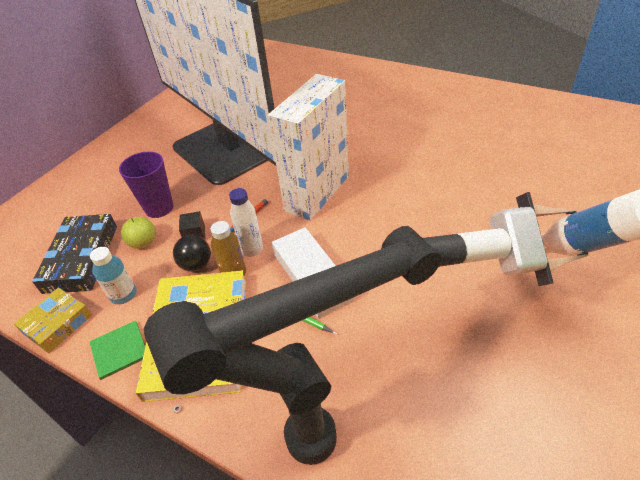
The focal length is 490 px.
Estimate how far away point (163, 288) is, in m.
0.834
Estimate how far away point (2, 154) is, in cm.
104.3
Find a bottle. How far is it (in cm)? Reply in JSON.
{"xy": [112, 276], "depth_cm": 80.5}
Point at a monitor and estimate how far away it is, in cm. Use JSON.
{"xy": [215, 80], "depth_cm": 97.1}
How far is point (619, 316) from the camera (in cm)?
76.1
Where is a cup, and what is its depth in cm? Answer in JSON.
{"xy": [148, 185], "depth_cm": 93.5}
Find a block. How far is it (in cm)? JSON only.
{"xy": [191, 224], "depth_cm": 92.4}
